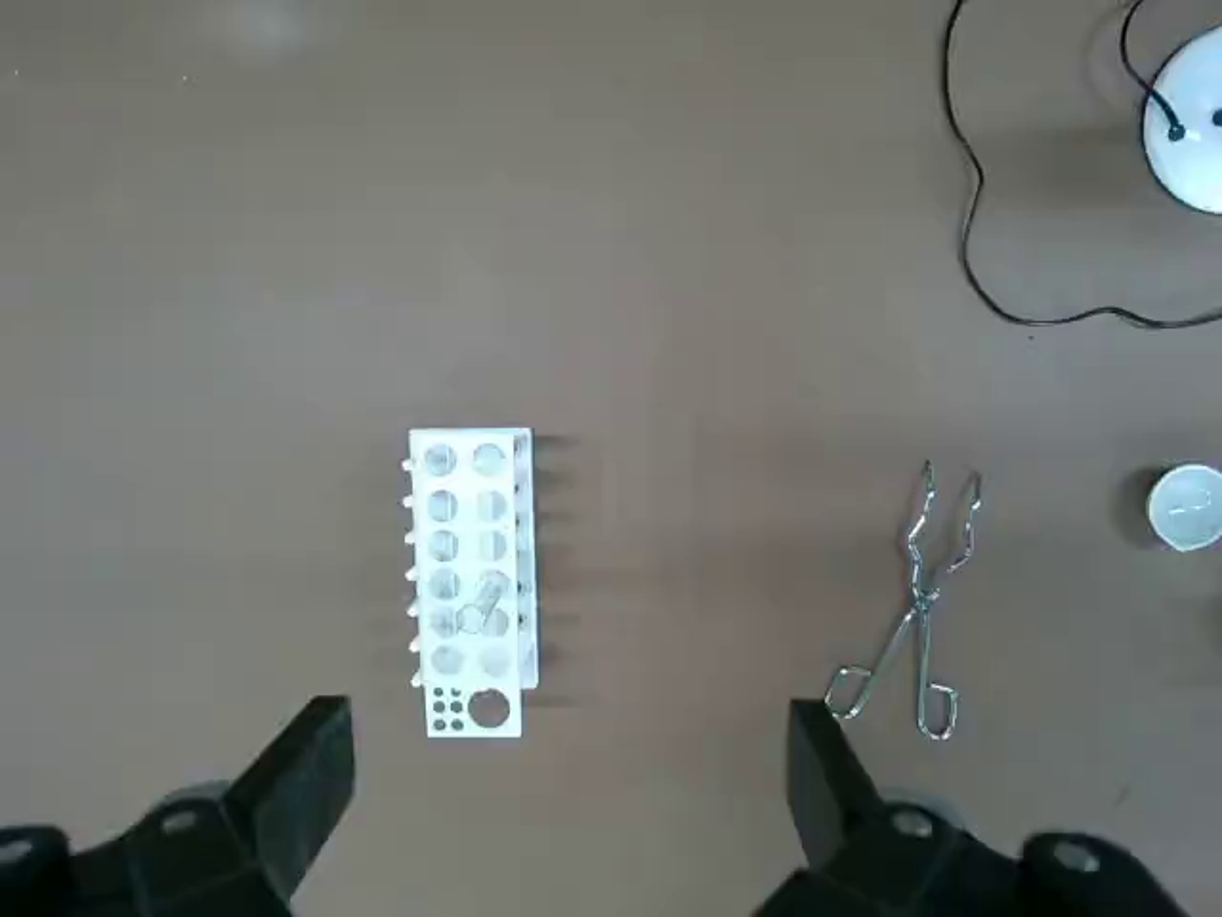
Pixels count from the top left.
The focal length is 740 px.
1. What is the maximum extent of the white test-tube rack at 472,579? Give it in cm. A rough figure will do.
23 centimeters
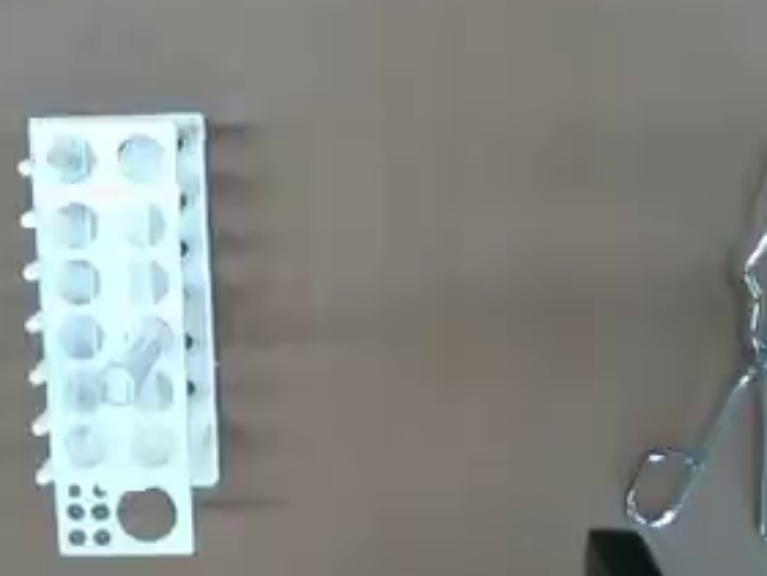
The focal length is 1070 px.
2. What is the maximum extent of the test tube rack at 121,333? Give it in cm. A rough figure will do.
22 centimeters
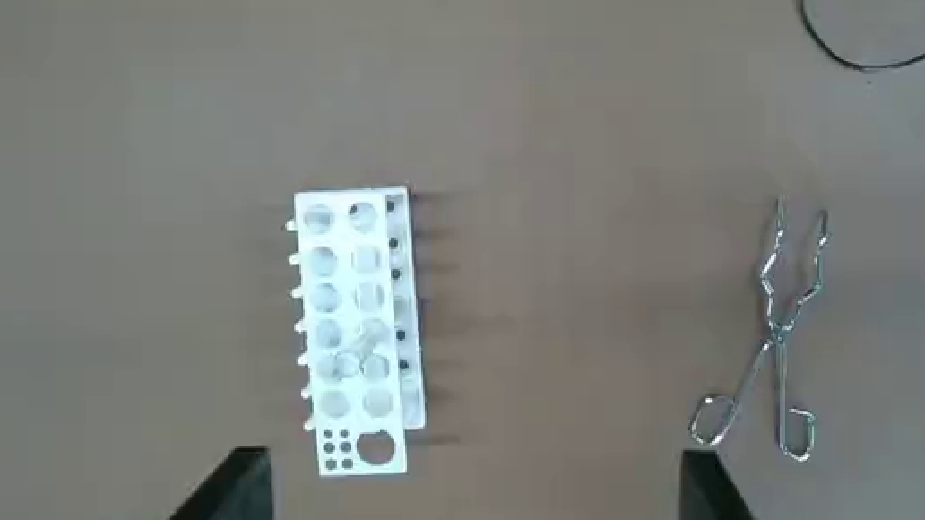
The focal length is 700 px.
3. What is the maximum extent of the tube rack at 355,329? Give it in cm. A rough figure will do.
22 centimeters
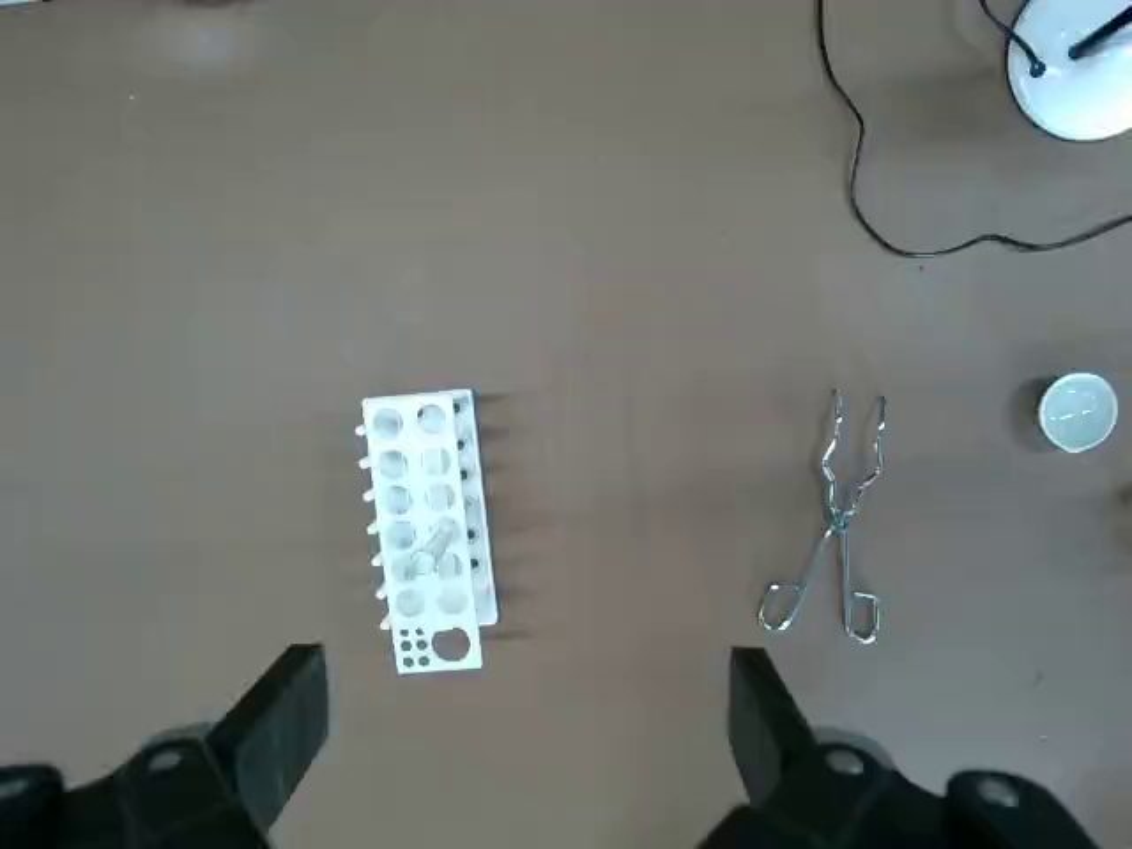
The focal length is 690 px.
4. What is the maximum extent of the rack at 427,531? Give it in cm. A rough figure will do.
22 centimeters
